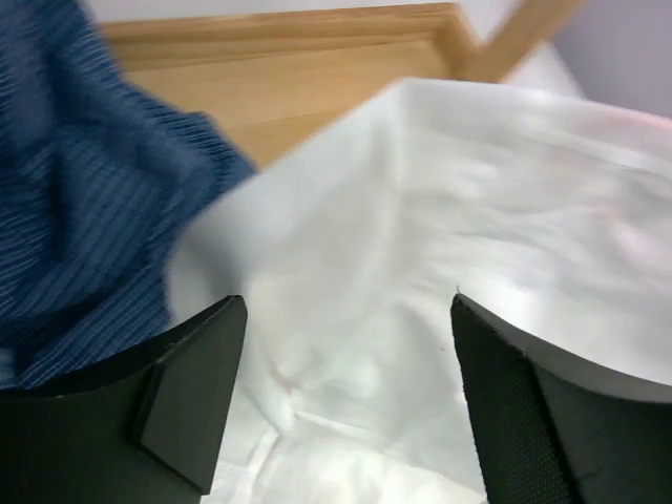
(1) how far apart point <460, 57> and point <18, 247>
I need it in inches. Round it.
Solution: 20 in.
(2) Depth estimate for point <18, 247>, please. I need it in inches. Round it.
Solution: 11 in.
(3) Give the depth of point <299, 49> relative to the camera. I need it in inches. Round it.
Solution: 19 in.
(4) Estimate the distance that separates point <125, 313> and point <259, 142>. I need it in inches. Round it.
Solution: 9 in.
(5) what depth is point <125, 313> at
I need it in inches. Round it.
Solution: 11 in.
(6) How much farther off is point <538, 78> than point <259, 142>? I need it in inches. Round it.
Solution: 8 in.
